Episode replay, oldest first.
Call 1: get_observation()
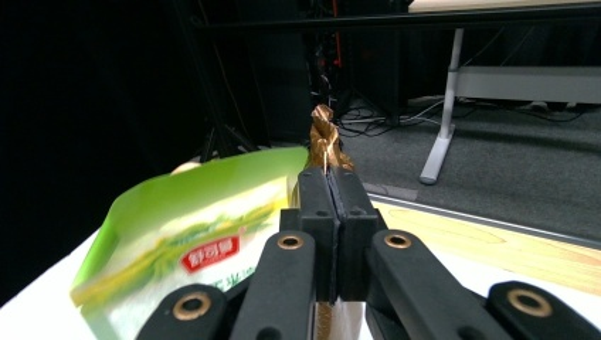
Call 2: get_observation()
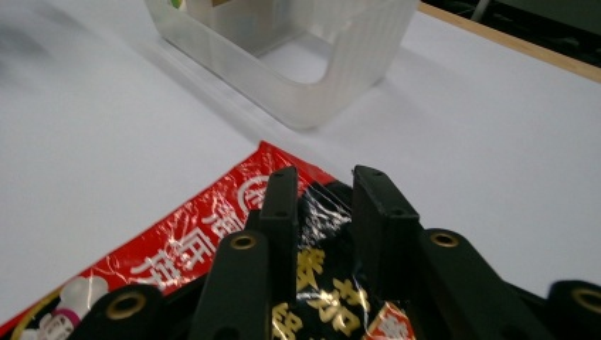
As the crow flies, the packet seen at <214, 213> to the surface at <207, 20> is 17.8 centimeters.
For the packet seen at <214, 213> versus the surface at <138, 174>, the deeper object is the surface at <138, 174>.
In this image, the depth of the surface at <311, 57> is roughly 31.3 centimeters.
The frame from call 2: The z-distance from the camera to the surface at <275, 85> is 21.9 centimeters.
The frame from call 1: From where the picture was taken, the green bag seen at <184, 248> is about 19.6 centimeters away.
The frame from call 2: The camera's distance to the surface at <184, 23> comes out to 25.8 centimeters.
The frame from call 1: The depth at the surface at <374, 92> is 181.0 centimeters.
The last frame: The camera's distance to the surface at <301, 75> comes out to 29.5 centimeters.
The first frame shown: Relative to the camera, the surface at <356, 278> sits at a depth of 8.1 centimeters.
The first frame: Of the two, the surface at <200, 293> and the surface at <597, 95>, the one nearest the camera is the surface at <200, 293>.
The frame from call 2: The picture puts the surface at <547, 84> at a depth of 31.0 centimeters.
